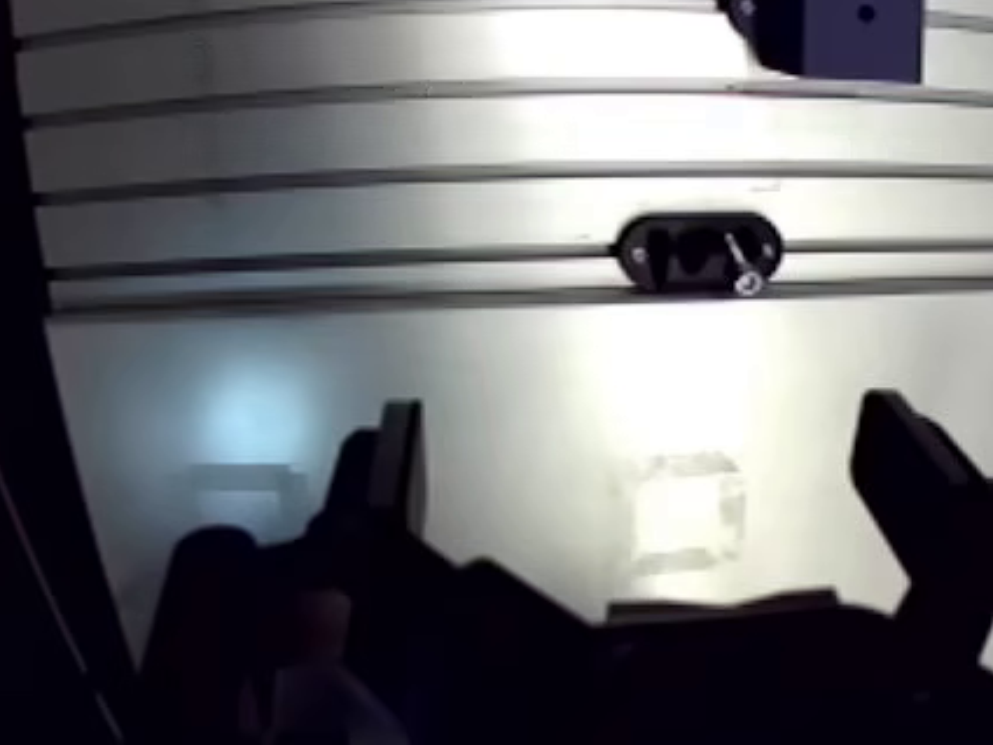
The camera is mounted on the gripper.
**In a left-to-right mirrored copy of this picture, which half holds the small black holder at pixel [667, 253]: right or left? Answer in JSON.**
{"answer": "left"}

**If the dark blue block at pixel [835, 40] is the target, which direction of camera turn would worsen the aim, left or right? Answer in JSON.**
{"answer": "left"}

